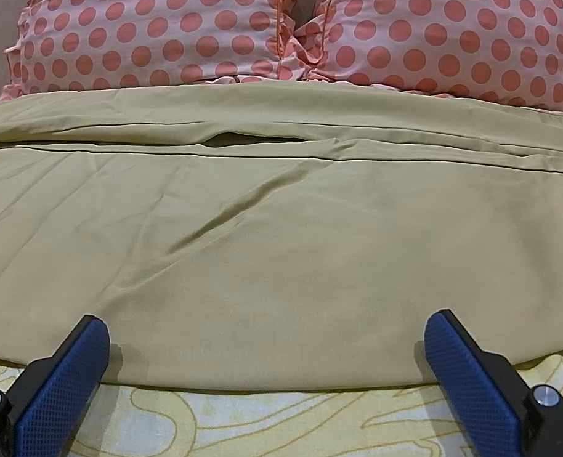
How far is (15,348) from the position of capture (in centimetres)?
10.1

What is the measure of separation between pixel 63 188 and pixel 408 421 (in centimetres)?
21.3

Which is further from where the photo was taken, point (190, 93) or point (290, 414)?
point (190, 93)

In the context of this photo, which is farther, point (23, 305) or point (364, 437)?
point (23, 305)

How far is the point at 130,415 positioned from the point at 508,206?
0.209 metres

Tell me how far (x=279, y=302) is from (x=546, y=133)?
0.360m

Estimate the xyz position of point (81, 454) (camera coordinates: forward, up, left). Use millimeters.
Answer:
(77, -61, 52)

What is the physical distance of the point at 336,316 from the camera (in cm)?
12.5

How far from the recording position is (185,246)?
0.521ft

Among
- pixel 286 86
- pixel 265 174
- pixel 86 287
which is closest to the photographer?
pixel 86 287

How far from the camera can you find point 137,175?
21.6cm

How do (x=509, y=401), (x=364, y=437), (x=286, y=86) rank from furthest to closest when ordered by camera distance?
(x=286, y=86) > (x=364, y=437) > (x=509, y=401)

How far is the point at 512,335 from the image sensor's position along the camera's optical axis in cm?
11.0

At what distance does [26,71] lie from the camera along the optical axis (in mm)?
446

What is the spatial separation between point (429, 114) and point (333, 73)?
0.595 ft

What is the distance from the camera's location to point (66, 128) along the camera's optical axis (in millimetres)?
275

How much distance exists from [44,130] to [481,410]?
34.6cm

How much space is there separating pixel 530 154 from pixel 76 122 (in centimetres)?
38.8

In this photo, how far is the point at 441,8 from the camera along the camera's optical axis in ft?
1.225

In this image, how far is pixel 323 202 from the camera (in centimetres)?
19.4

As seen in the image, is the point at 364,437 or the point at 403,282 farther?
the point at 403,282

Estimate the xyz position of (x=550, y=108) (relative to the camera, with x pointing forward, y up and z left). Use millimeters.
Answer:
(400, 157, -368)

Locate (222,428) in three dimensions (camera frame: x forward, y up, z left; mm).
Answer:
(90, -54, 15)
